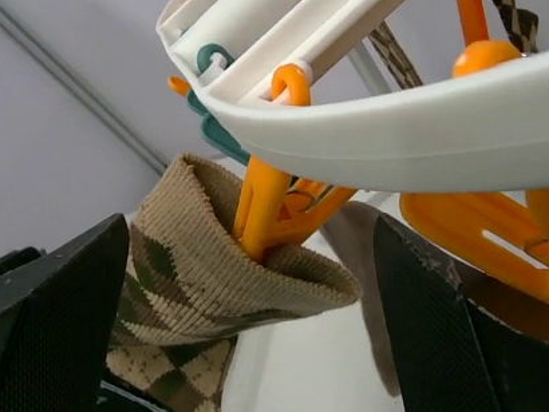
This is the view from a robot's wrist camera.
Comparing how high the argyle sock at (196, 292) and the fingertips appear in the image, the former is lower.
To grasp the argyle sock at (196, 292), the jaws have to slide left.
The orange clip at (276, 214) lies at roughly 12cm from the camera.
